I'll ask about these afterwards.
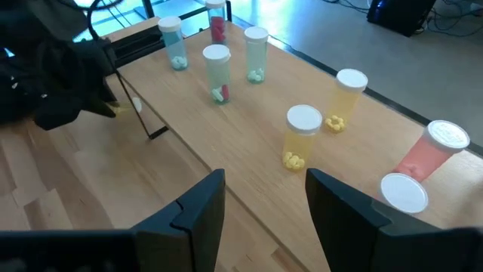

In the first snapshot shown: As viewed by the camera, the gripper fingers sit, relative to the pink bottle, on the left.
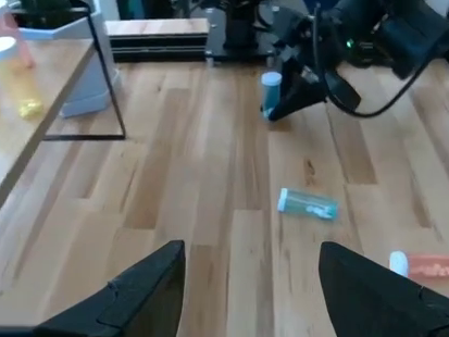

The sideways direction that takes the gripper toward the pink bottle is left.
